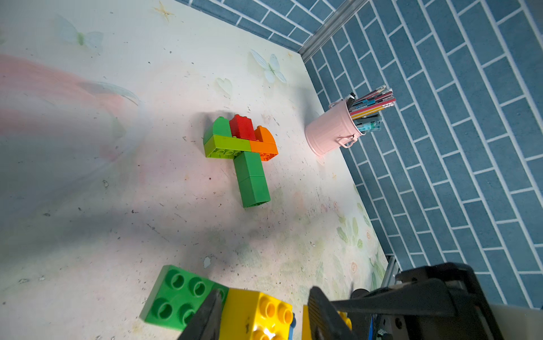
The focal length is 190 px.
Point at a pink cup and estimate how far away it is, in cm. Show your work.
Location: (332, 131)
Edge pixels: (308, 143), (352, 120)
Size in pixels = sqrt((352 - 308)**2 + (143 - 120)**2) = 50 px
Actual size ~ 11.6 cm
Depth = focal length * actual size / size in pixels = 190 * 11.6 / 50 = 44.1 cm
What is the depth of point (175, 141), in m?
0.261
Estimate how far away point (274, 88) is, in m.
0.471
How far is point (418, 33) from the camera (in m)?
0.506
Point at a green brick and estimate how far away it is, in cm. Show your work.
Location: (253, 186)
Edge pixels: (241, 194), (267, 187)
Size in pixels = sqrt((267 - 241)**2 + (194 - 187)**2) = 27 px
Actual size ~ 4.3 cm
Depth = focal length * actual size / size in pixels = 190 * 4.3 / 27 = 30.3 cm
